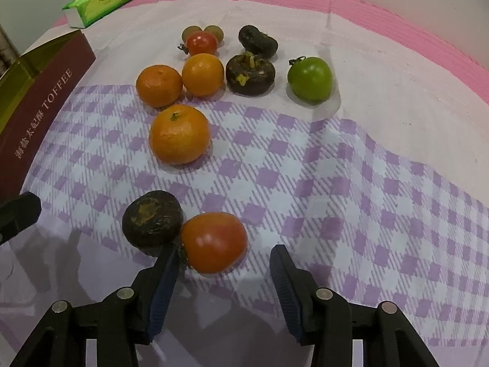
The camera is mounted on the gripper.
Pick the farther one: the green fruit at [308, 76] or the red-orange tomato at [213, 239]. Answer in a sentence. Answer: That's the green fruit.
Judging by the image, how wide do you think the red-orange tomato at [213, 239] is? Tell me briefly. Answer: Approximately 1.2 in.
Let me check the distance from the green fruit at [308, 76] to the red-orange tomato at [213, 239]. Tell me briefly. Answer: Roughly 5.3 in in a straight line.
